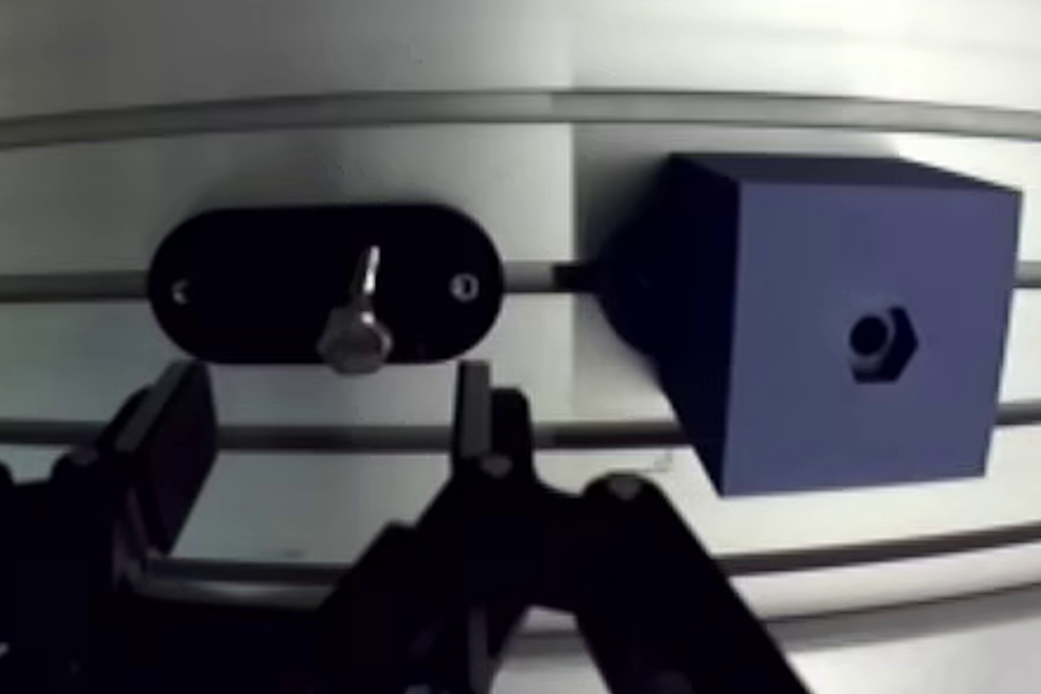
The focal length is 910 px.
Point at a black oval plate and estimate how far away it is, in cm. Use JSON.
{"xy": [251, 267], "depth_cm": 24.9}
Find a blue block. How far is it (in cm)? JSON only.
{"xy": [808, 272], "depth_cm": 19.4}
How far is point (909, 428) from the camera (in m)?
0.20
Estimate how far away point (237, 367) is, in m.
0.27
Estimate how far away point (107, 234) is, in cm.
25.9
